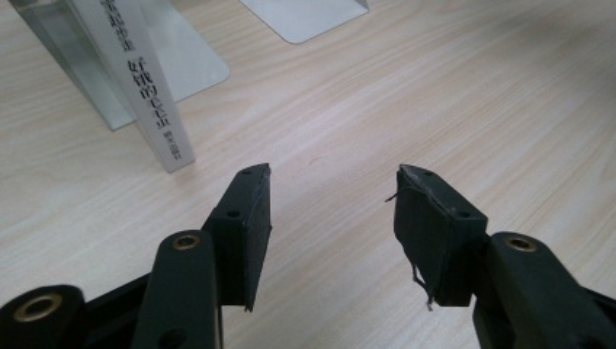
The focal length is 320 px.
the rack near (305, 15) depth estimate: 256 mm
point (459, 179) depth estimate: 194 mm
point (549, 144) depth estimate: 217 mm
